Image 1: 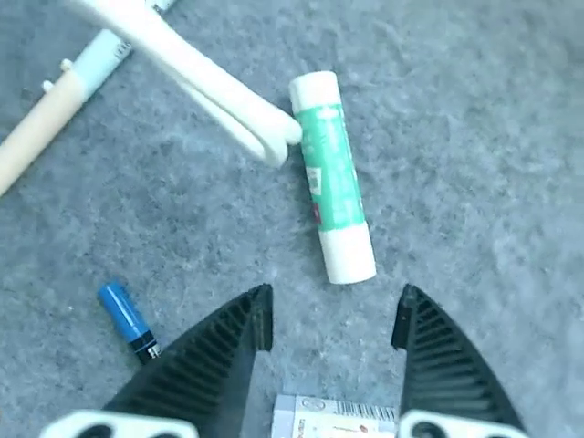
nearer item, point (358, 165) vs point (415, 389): point (415, 389)
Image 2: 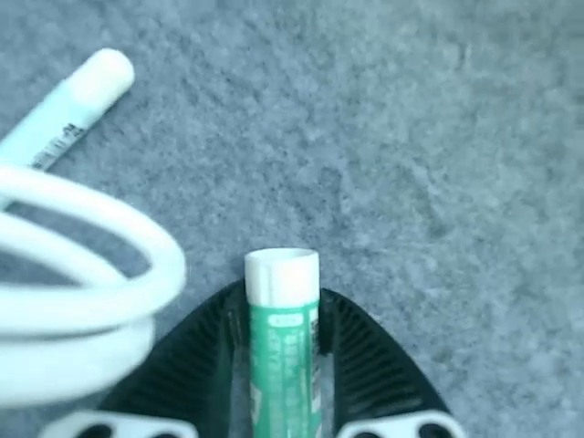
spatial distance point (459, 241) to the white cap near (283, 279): 5.4 centimetres
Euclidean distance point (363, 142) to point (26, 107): 9.6 centimetres
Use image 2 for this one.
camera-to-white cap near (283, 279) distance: 10.5 centimetres
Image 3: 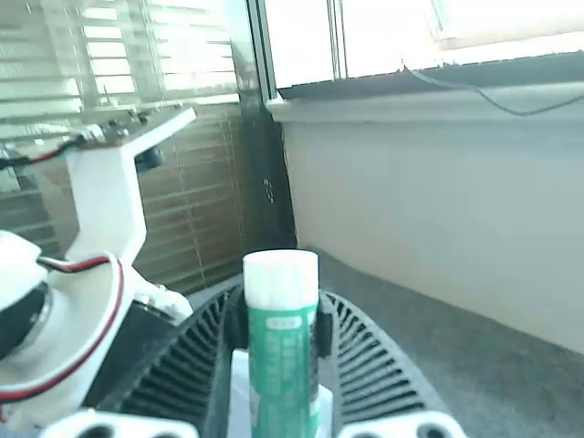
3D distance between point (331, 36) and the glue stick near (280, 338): 81.1 centimetres
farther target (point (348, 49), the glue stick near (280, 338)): point (348, 49)
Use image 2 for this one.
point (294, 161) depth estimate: 11.8 centimetres
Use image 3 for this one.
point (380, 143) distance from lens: 57.9 centimetres
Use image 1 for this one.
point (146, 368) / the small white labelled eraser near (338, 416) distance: 10.6 centimetres
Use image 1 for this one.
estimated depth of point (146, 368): 8.9 centimetres
